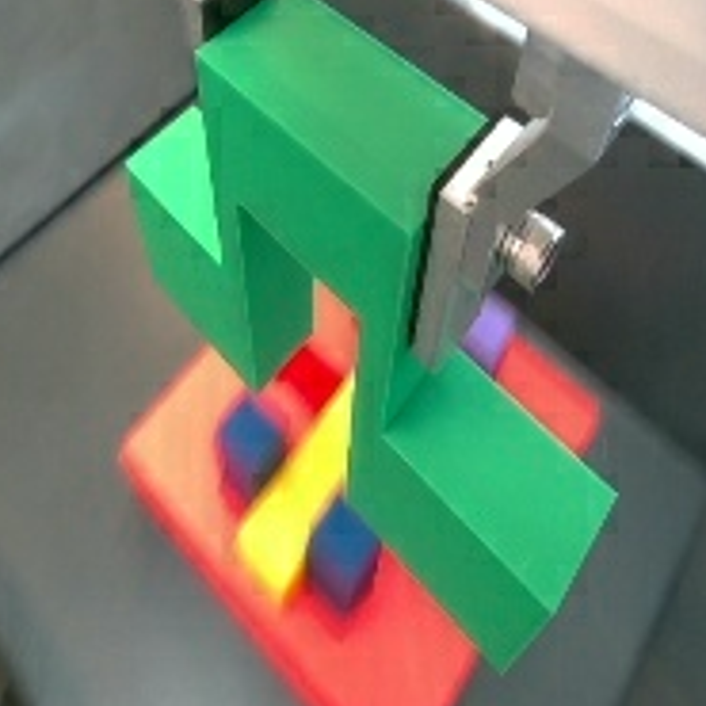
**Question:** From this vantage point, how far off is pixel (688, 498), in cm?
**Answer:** around 45.6 centimeters

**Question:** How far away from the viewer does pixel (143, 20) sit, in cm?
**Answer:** around 56.6 centimeters

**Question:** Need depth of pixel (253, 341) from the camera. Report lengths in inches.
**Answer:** around 7.6 inches

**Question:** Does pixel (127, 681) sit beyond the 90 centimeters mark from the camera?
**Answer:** no

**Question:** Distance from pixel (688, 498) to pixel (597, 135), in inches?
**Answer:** around 17.0 inches

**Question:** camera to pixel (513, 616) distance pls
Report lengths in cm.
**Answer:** around 15.1 centimeters

